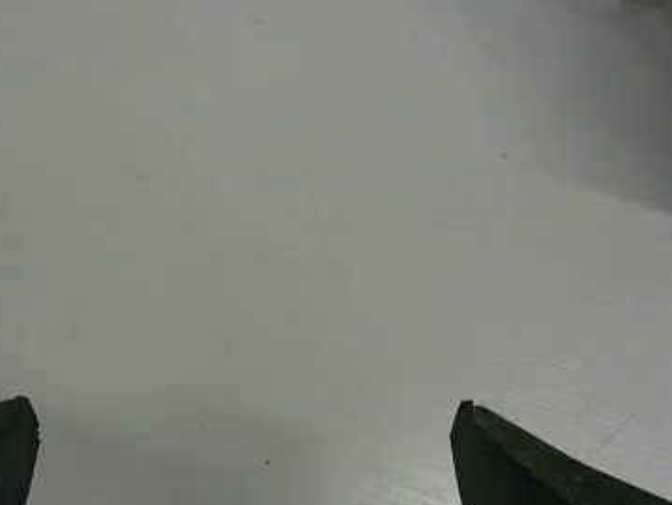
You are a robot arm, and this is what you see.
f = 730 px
the point at x=0, y=305 distance from viewpoint (m)	0.24
the point at x=346, y=132 z-depth (m)	0.28
the point at x=630, y=116 depth (from camera) (m)	0.29
